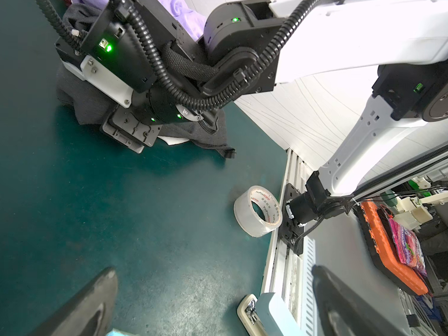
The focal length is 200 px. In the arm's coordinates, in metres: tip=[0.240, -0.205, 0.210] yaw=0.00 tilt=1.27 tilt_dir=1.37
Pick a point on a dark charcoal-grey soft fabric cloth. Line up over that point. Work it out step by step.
Dark charcoal-grey soft fabric cloth: pixel (80, 95)
Going straight down, the gripper lands at: (113, 331)
Offset right in the image: about -0.141 m
Offset up in the image: about 0.249 m
Image right, in the arm's axes = (cos(yaw), sin(yaw)) = (cos(0.00), sin(0.00)) = (1.000, 0.000)
Image up, in the arm's axes = (-sin(yaw), cos(yaw)) = (0.000, 1.000)
Move = offset right * image right + offset up * image up = -0.141 * (1.000, 0.000) + 0.249 * (0.000, 1.000) = (-0.141, 0.249) m
Target = tip + move = (0.240, -0.205) + (-0.141, 0.249) = (0.099, 0.044) m
Distance to move = sqrt((-0.141)^2 + 0.249^2) = 0.286 m
Lined up before the move (within 0.02 m)? 0.286 >= 0.02, so no
